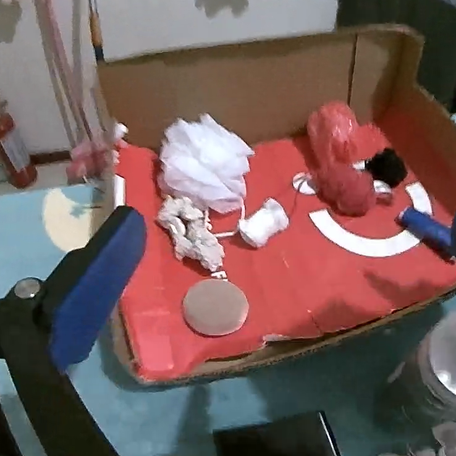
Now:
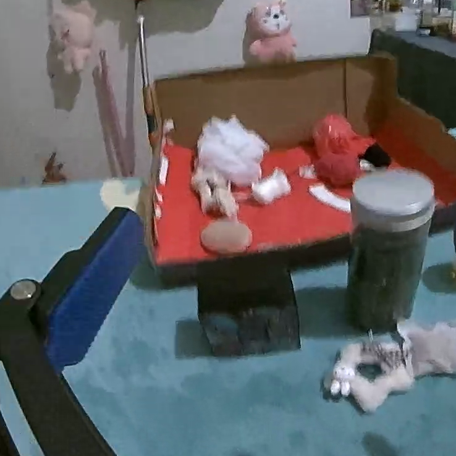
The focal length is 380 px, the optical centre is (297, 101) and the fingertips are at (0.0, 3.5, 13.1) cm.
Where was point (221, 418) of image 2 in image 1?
out of view
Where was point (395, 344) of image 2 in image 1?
[431, 451]
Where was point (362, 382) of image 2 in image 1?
out of view
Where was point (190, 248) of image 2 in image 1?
[169, 327]
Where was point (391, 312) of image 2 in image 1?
[426, 416]
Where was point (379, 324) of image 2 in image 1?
[412, 424]
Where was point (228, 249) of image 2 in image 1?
[219, 328]
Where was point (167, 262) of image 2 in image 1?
[147, 378]
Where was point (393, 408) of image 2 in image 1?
out of view
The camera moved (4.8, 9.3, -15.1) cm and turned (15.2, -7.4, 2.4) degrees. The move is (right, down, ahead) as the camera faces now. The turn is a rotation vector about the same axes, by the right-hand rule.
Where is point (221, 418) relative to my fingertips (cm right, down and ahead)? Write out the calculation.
Match in image 1: out of view, so can't triangulate
Estimated depth: about 18.7 cm
Right of the camera: about -5.2 cm
Down from the camera: about 21.5 cm
From the fingertips = (right, down, depth) - fingertips = (-5.2, 21.5, 18.7) - (0.0, 3.5, 13.1) = (-5.2, 18.0, 5.6) cm
Between the fingers? no
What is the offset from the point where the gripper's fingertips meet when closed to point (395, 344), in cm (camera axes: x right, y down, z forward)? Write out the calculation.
Match in image 1: (431, 451)
Lens distortion: too large to triangulate
Estimated depth: about 23.7 cm
Right of the camera: about 7.3 cm
Down from the camera: about 18.3 cm
From the fingertips = (right, down, depth) - fingertips = (7.3, 18.3, 23.7) - (0.0, 3.5, 13.1) = (7.3, 14.8, 10.6) cm
Between the fingers? no
